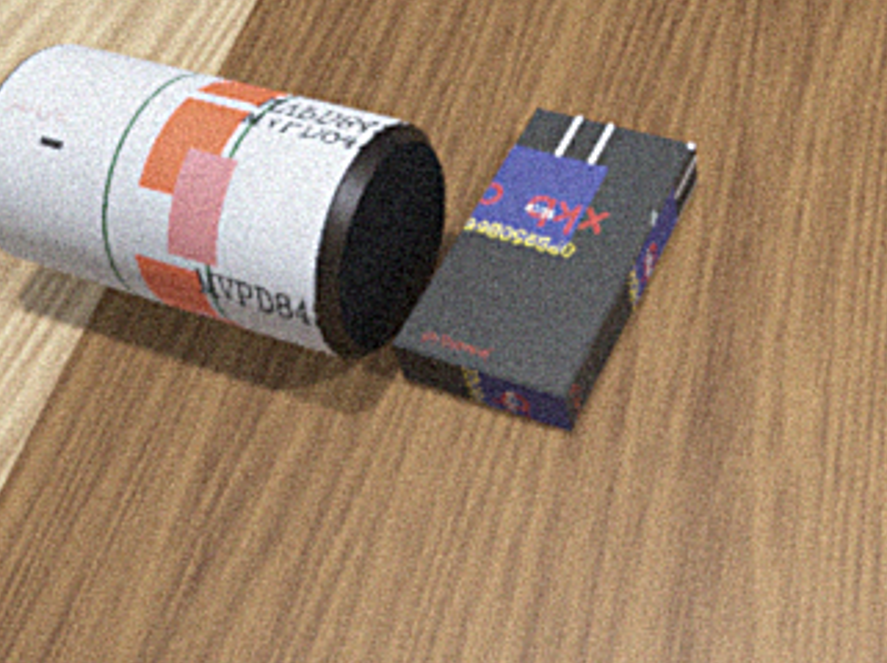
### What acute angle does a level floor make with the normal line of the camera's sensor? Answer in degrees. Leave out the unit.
52

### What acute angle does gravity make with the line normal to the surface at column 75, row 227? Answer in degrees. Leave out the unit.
68

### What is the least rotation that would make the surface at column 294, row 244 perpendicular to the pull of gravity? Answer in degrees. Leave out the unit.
46

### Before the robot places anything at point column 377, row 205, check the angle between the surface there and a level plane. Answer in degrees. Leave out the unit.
90

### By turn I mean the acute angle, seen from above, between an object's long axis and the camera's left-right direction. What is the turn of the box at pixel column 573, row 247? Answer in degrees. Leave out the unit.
63

